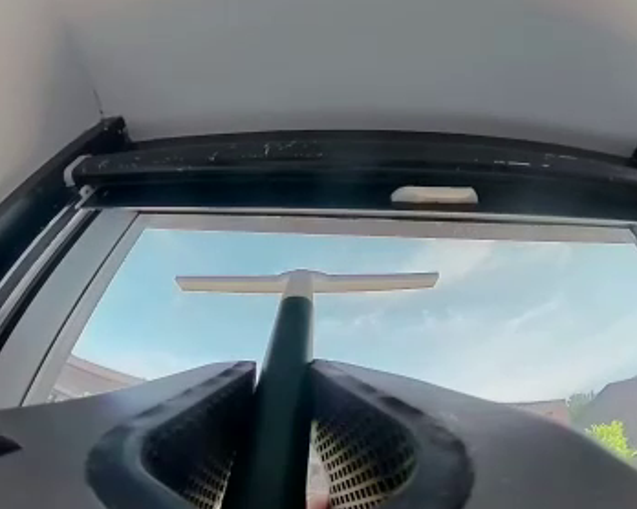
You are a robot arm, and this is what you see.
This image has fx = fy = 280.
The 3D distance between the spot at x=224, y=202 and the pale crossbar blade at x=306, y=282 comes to 13.4 centimetres.
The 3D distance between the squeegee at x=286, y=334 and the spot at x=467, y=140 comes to 35.4 centimetres.
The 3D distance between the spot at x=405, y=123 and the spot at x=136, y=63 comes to 37.8 centimetres.
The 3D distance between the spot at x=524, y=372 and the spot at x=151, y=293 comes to 44.2 centimetres.
